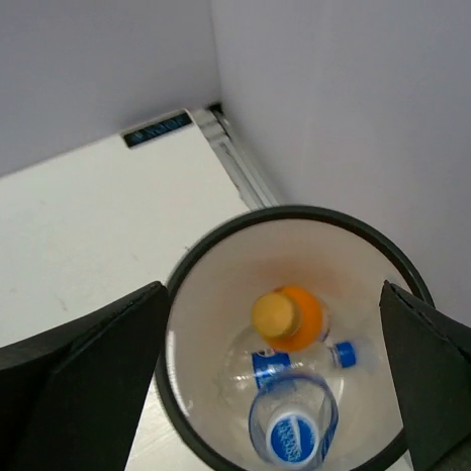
[request] which closer to fingertip, the white bin at [290, 212] or the orange bottle at [290, 316]
Answer in JSON.
[reply] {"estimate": "white bin"}
